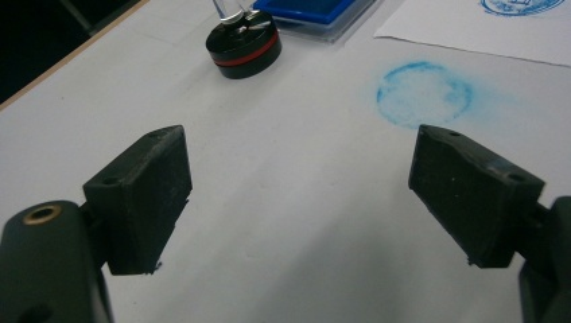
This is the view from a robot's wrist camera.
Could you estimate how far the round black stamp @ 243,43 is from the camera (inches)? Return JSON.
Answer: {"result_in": 7.7}
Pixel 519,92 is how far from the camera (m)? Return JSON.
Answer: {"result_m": 0.136}
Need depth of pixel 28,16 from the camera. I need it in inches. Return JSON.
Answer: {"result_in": 48.9}
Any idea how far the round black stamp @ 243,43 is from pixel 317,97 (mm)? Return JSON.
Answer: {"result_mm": 65}
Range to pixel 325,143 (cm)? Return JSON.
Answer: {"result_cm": 15.5}
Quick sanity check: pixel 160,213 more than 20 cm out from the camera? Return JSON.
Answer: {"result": false}
